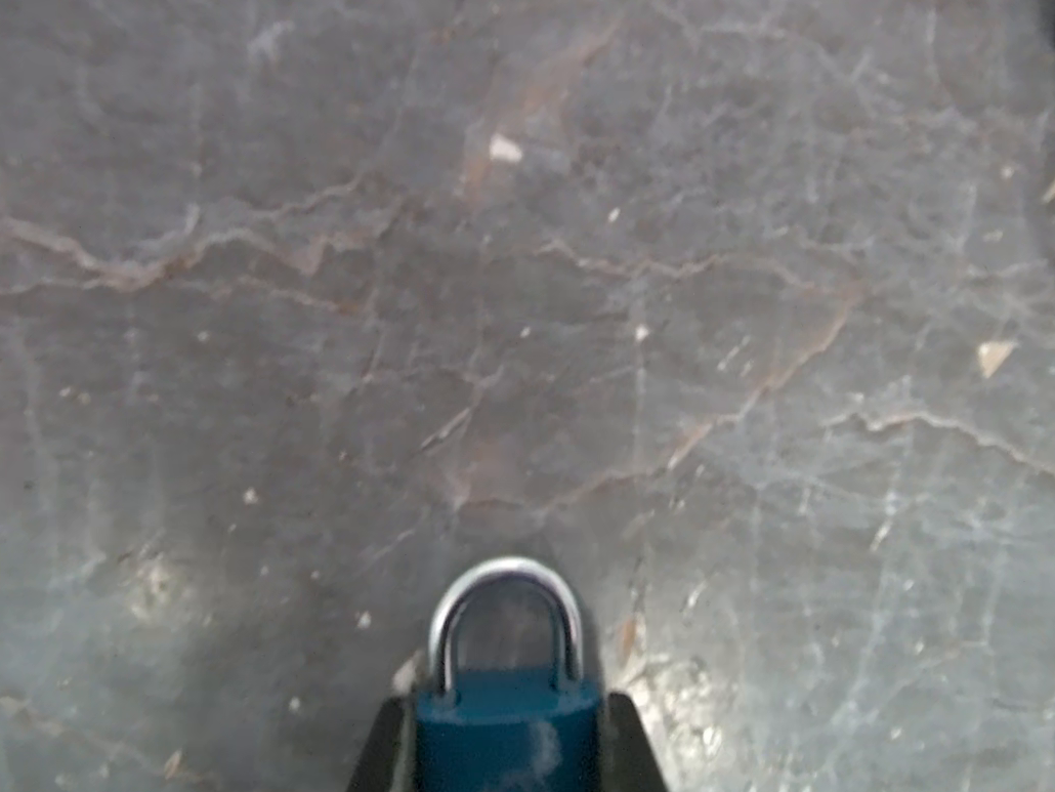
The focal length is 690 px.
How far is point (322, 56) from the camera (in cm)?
8.5
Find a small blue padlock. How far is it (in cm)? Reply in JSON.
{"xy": [506, 778], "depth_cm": 8.3}
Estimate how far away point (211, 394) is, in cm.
8.9
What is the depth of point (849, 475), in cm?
10.1
